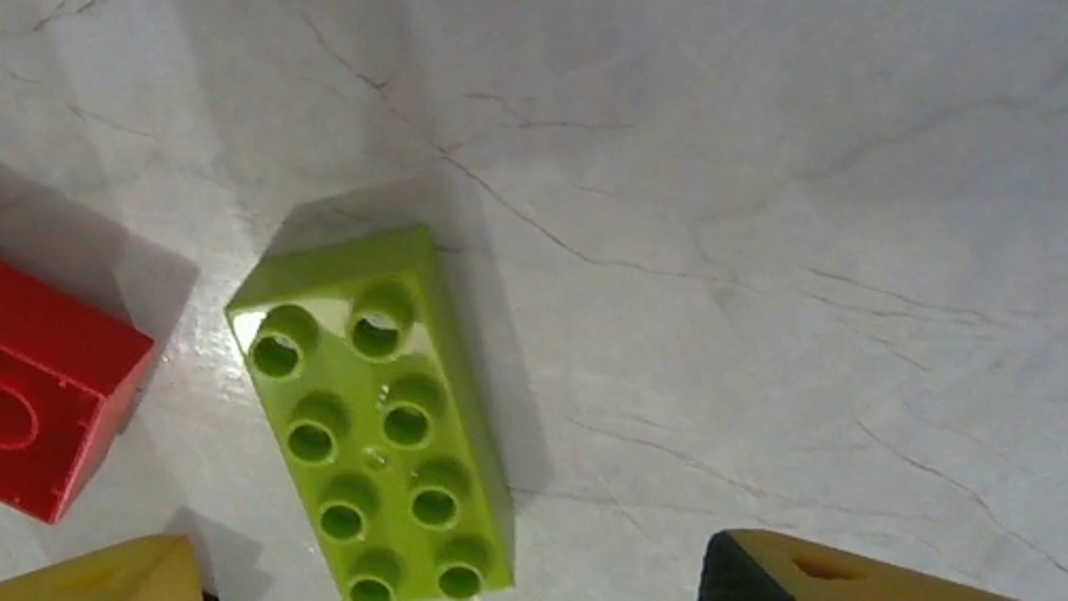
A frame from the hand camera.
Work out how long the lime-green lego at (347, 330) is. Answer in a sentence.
Along its longest axis, the lime-green lego at (347, 330) measures 64 millimeters.
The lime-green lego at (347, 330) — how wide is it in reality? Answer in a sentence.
For the lime-green lego at (347, 330), the width is 34 millimeters.
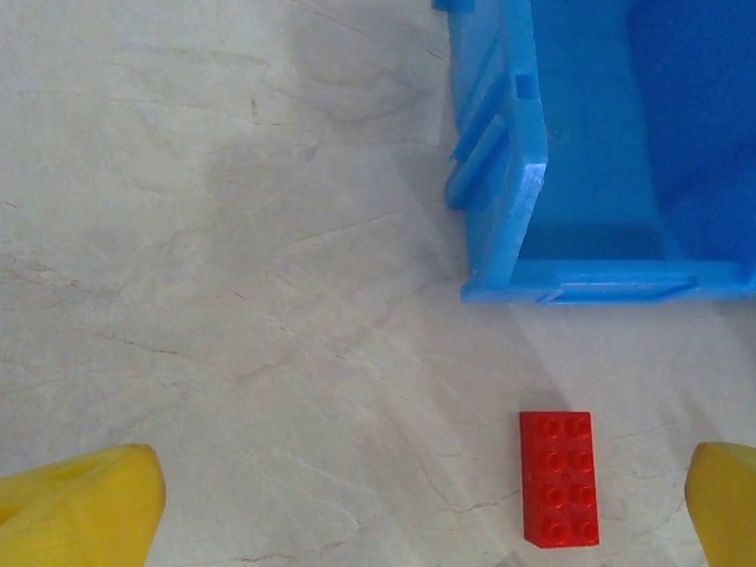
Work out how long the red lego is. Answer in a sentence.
Along its longest axis, the red lego measures 61 millimeters.
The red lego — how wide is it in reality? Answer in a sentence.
For the red lego, the width is 35 millimeters.
